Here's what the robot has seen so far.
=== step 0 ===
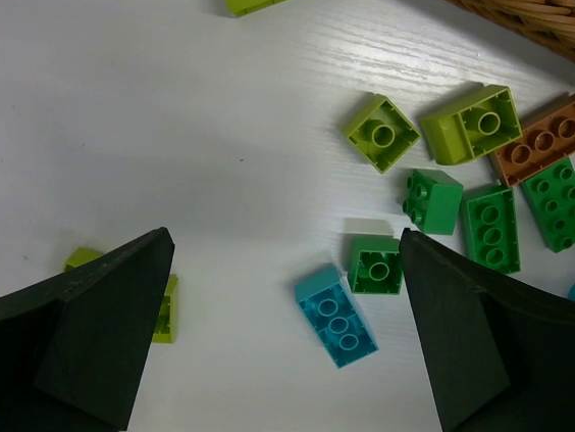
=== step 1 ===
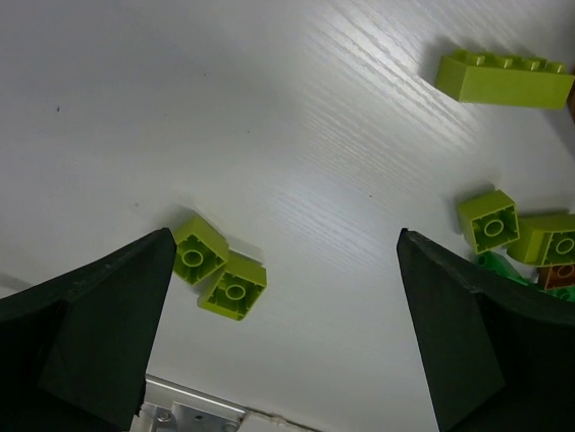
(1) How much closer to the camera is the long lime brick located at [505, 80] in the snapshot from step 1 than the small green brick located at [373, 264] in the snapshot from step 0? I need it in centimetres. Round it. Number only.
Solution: 4
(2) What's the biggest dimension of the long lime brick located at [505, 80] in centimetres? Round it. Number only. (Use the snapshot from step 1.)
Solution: 7
